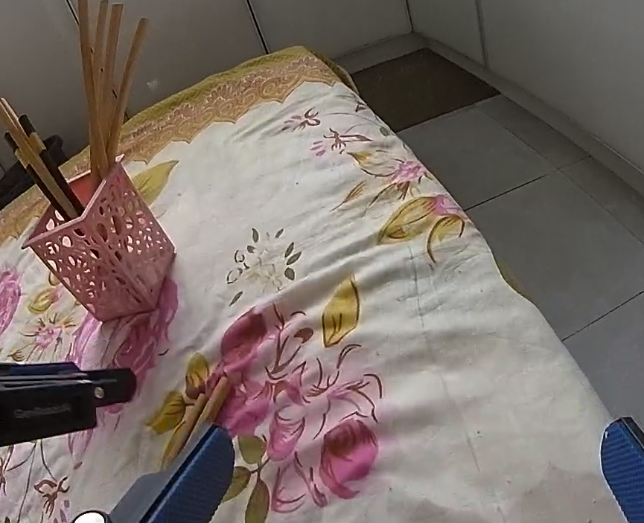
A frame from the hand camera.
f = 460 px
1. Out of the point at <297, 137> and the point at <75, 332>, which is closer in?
The point at <75, 332>
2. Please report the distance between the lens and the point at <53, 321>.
About 400 millimetres
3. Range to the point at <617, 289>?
About 548 millimetres
